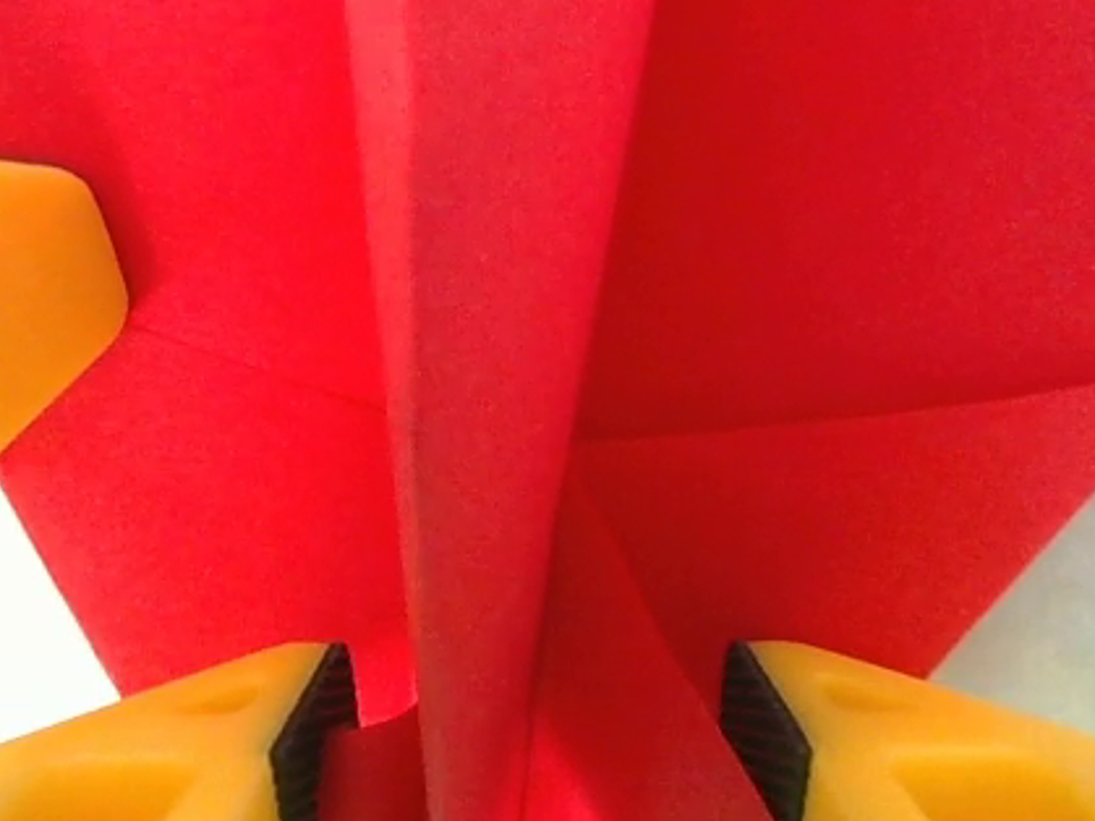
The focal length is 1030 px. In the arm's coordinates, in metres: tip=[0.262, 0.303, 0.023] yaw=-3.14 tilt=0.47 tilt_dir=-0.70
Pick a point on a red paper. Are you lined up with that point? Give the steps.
Red paper: at (850, 134)
Going straight down, the gripper lands at: (537, 694)
Error right in the picture ≈ 0.024 m
Error up in the picture ≈ 0.049 m
Picture right, in the arm's axes = (cos(yaw), sin(yaw)) = (cos(-3.14), sin(-3.14)) = (-1.000, -0.002)
Picture up, in the arm's axes = (-sin(yaw), cos(yaw)) = (0.002, -1.000)
Move = error right × picture right + error up × picture up = 0.024 × (-1.000, -0.002) + 0.049 × (0.002, -1.000) = (-0.024, -0.049) m
New position = tip + move = (0.262, 0.303) + (-0.024, -0.049) = (0.238, 0.254) m
Length of the move = √((-0.024)² + (-0.049)²) = 0.055 m
Lined up (within 0.02 m)? 0.055 ≥ 0.02, so no
